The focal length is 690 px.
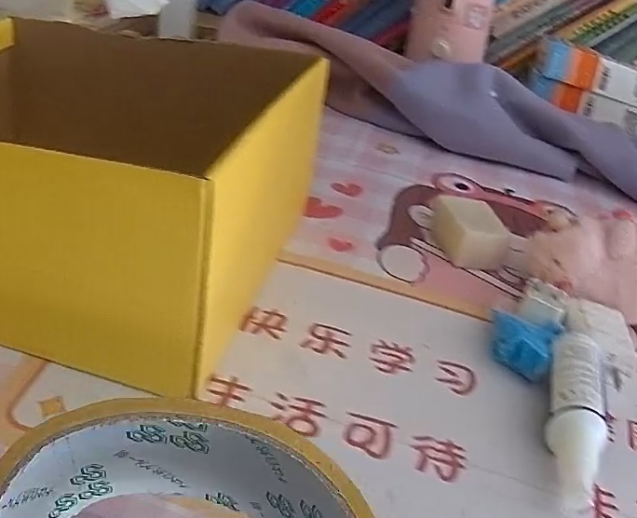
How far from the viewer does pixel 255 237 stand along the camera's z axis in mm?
357

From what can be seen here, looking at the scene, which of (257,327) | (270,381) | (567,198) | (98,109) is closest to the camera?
(270,381)

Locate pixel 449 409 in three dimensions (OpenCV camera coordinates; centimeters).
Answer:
(6.9, 7.5, 35.0)

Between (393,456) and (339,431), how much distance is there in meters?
0.028

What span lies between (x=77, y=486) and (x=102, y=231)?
0.525ft

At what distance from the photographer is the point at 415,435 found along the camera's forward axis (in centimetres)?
32.9

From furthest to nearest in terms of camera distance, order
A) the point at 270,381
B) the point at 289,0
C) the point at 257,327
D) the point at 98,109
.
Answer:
the point at 289,0 → the point at 98,109 → the point at 257,327 → the point at 270,381

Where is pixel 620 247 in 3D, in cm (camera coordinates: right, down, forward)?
(19.5, -1.5, 41.9)

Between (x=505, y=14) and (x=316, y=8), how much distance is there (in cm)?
21.9

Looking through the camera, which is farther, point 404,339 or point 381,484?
point 404,339

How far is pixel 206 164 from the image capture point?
1.579 ft

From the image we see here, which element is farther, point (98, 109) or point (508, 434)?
point (98, 109)

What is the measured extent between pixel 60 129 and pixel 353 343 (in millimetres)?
279

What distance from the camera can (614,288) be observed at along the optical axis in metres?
0.423

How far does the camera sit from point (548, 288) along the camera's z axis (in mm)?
421

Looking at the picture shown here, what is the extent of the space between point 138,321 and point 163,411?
171 mm

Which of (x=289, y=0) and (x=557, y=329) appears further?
(x=289, y=0)

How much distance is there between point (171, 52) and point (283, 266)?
0.164 meters

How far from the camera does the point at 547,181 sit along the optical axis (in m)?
0.655

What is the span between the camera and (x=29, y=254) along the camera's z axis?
0.291 m

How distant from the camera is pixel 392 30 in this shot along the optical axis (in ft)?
2.572

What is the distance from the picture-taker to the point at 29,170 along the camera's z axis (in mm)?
268

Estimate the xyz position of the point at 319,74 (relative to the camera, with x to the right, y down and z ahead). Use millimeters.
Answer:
(4, -115, 423)
